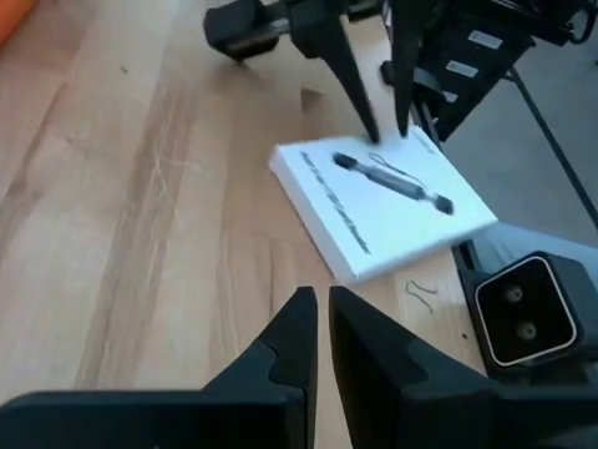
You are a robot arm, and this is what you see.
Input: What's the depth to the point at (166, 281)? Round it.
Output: 17 cm
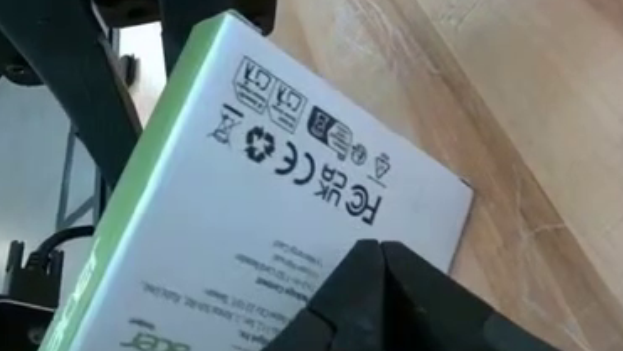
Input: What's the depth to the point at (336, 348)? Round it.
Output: 6 cm
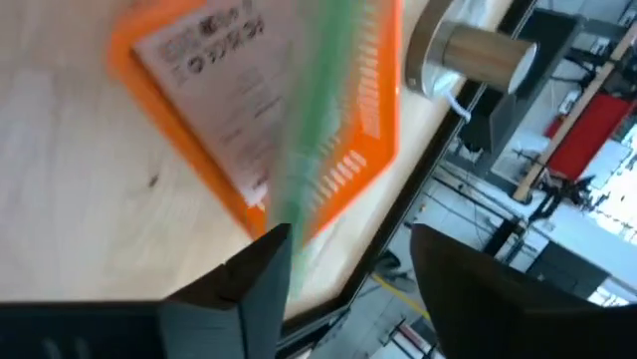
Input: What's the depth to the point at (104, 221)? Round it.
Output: 16 cm
